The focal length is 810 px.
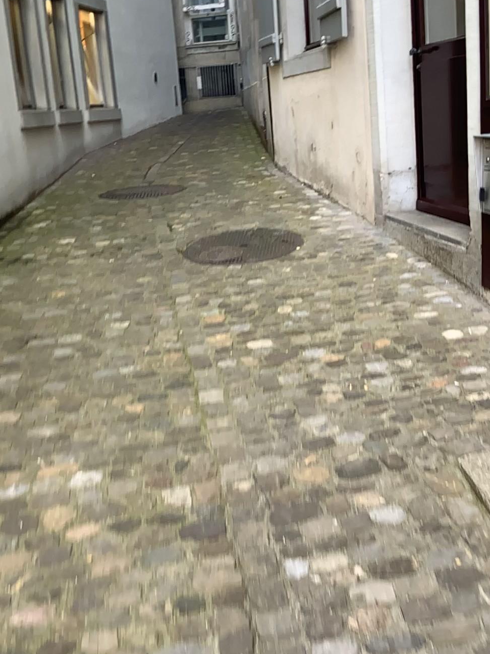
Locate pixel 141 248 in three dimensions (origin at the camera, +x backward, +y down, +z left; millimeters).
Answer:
(-4897, -477, 632)

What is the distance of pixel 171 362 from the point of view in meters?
3.27

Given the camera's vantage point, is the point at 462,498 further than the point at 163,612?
Yes

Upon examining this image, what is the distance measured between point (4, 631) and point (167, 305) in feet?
7.06

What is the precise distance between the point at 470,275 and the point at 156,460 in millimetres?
1781

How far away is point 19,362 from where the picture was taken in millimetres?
3415

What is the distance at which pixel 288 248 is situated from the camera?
181 inches

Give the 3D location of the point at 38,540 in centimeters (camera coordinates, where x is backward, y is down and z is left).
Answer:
(-223, 58, 56)

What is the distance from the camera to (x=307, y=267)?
167 inches

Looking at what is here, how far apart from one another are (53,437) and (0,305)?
1.58 metres

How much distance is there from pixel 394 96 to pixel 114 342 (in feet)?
7.30

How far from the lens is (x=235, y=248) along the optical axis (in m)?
4.69

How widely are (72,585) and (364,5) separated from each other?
380 cm

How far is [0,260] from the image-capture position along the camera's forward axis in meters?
4.98

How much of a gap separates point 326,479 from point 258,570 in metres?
0.43

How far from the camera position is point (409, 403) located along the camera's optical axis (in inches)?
107

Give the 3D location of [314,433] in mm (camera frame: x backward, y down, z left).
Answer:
(-2618, 346, -226)

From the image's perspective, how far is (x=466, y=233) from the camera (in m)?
3.74

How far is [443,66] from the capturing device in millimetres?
4367
